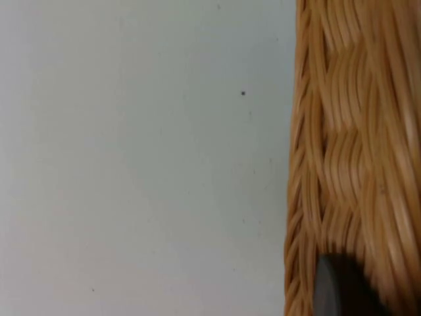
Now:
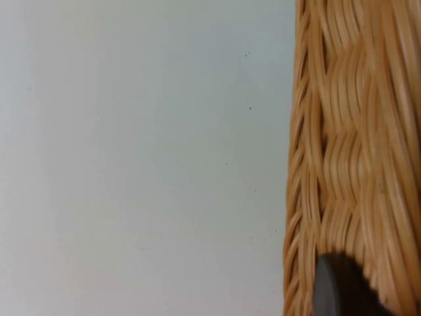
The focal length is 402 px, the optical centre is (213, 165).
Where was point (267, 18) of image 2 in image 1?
out of view
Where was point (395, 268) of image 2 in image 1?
on the gripper
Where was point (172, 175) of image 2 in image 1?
[37, 25]
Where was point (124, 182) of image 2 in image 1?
out of view
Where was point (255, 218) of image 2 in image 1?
[149, 75]
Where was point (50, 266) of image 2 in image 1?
out of view
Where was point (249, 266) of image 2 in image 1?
[147, 129]
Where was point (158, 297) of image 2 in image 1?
[40, 170]
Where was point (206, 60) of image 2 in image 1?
out of view
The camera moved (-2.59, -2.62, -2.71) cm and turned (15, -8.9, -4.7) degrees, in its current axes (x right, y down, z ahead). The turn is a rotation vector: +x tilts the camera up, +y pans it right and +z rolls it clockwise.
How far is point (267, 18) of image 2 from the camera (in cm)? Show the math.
Match in image 1: out of view, so can't triangulate
Estimated depth ≈ 30.7 cm
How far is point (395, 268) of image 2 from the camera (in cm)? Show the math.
Match in image 1: it moves with the camera, so can't triangulate
Estimated depth ≈ 8.2 cm
